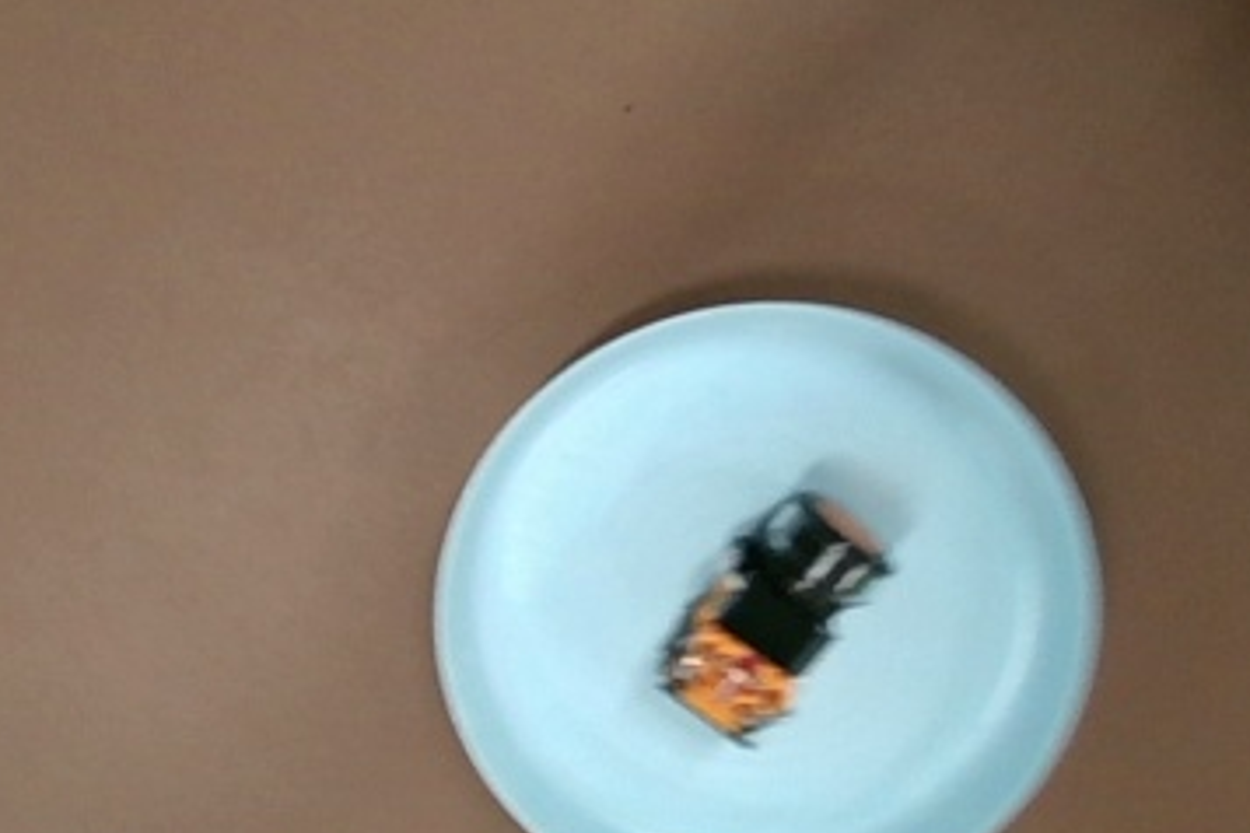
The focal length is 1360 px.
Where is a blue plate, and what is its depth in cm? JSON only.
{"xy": [943, 694], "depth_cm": 40.0}
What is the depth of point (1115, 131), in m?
0.369
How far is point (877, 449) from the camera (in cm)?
38.3
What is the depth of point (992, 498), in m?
0.383
